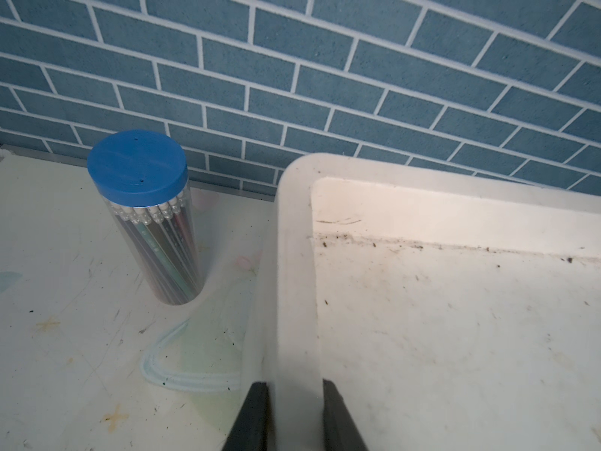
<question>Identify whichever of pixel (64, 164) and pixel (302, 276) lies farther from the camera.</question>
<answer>pixel (64, 164)</answer>
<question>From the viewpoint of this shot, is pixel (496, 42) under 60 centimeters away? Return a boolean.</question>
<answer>true</answer>
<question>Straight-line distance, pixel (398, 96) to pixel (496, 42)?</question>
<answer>10.8 centimeters</answer>
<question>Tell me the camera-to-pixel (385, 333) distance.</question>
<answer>11.6 centimeters</answer>
